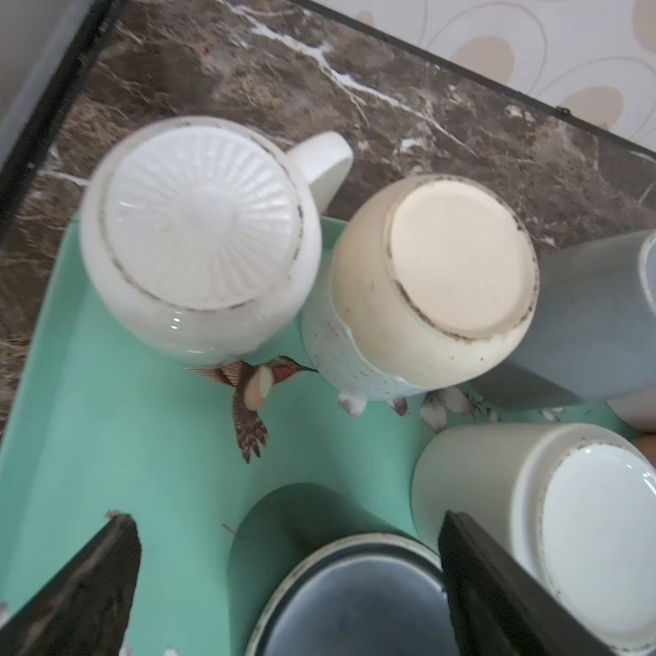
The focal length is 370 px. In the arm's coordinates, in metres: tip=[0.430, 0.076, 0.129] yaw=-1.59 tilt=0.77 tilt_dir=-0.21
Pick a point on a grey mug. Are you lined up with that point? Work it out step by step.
Grey mug: at (638, 315)
Spot straight below the gripper: (250, 491)
Gap right in the image ≈ 0.147 m
Gap up in the image ≈ 0.068 m
Image right, in the arm's axes = (cos(yaw), sin(yaw)) = (cos(-1.59), sin(-1.59)) = (-0.019, -1.000)
Image up, in the arm's axes = (-sin(yaw), cos(yaw)) = (1.000, -0.019)
Move = gap right × image right + gap up × image up = 0.147 × (-0.019, -1.000) + 0.068 × (1.000, -0.019) = (0.065, -0.148) m
Goal = tip + move = (0.430, 0.076) + (0.065, -0.148) = (0.495, -0.072) m
Distance to move = √(0.065² + (-0.148)²) = 0.162 m
Lined up (within 0.02 m)? 0.162 ≥ 0.02, so no
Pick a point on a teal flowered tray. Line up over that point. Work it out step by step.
Teal flowered tray: at (121, 435)
Spot straight below the gripper: (250, 491)
Gap right in the image ≈ -0.069 m
Gap up in the image ≈ 0.028 m
Image right, in the arm's axes = (cos(yaw), sin(yaw)) = (cos(-1.59), sin(-1.59)) = (-0.019, -1.000)
Image up, in the arm's axes = (-sin(yaw), cos(yaw)) = (1.000, -0.019)
Move = gap right × image right + gap up × image up = -0.069 × (-0.019, -1.000) + 0.028 × (1.000, -0.019) = (0.029, 0.068) m
Goal = tip + move = (0.430, 0.076) + (0.029, 0.068) = (0.459, 0.144) m
Distance to move = √(0.029² + 0.068²) = 0.074 m
Lined up before the move (within 0.02 m)? 0.074 ≥ 0.02, so no
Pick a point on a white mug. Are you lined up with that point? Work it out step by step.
White mug: at (201, 208)
Spot straight below the gripper: (250, 491)
Gap right in the image ≈ -0.028 m
Gap up in the image ≈ 0.100 m
Image right, in the arm's axes = (cos(yaw), sin(yaw)) = (cos(-1.59), sin(-1.59)) = (-0.019, -1.000)
Image up, in the arm's axes = (-sin(yaw), cos(yaw)) = (1.000, -0.019)
Move = gap right × image right + gap up × image up = -0.028 × (-0.019, -1.000) + 0.100 × (1.000, -0.019) = (0.101, 0.026) m
Goal = tip + move = (0.430, 0.076) + (0.101, 0.026) = (0.531, 0.102) m
Distance to move = √(0.101² + 0.026²) = 0.104 m
Lined up (within 0.02 m)? 0.104 ≥ 0.02, so no
